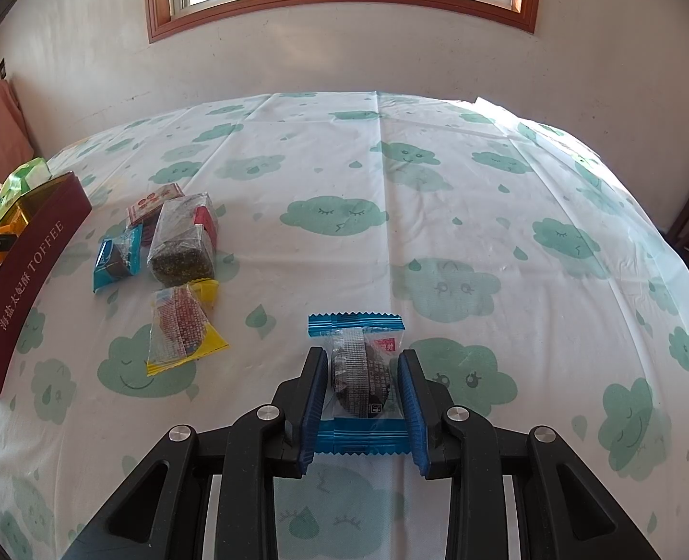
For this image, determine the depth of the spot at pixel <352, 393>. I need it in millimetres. Roughly 105 mm.
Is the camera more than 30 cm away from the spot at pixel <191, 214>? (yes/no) No.
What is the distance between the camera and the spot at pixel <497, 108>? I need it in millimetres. Roughly 362 mm.
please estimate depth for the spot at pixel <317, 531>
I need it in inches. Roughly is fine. Roughly 3 in.
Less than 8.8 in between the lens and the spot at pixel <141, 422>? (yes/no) Yes.
